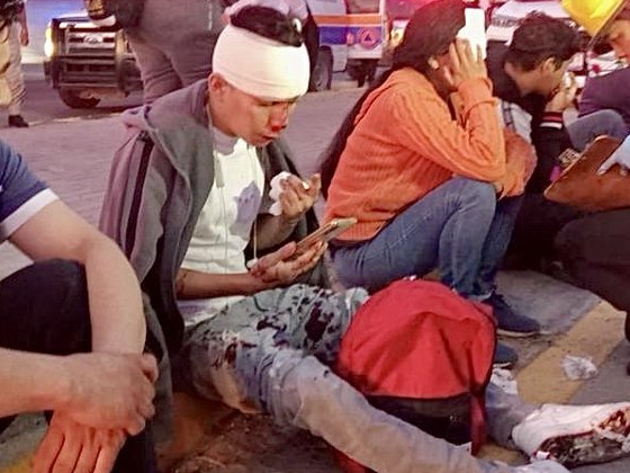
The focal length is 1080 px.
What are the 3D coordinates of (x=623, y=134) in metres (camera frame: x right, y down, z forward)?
(1.62, -0.54, 5.72)

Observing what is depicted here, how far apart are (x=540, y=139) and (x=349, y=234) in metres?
1.42

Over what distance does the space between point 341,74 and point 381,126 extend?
1966 centimetres

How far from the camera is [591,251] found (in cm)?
386

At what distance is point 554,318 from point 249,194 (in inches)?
76.4

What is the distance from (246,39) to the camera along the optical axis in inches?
117

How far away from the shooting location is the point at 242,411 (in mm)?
3137

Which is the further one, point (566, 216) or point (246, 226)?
point (566, 216)

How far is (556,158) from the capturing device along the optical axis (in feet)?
16.5

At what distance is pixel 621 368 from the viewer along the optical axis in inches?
158

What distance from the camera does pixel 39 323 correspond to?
214cm

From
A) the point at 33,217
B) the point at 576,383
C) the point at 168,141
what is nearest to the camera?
the point at 33,217

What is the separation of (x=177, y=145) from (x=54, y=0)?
30084 millimetres

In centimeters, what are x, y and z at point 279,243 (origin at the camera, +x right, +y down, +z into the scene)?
(-11, 2, 342)

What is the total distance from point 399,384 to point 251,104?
87cm

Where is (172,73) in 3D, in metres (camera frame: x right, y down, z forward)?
(-0.63, -0.71, 4.68)

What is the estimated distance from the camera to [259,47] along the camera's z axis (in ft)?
9.69

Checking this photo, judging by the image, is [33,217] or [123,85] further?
[123,85]

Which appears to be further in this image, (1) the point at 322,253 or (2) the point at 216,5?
(2) the point at 216,5

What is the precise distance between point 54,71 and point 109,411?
11617 mm

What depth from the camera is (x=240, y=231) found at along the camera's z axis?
324cm

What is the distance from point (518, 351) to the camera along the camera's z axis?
165 inches

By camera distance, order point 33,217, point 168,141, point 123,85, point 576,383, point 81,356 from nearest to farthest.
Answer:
point 81,356 → point 33,217 → point 168,141 → point 576,383 → point 123,85
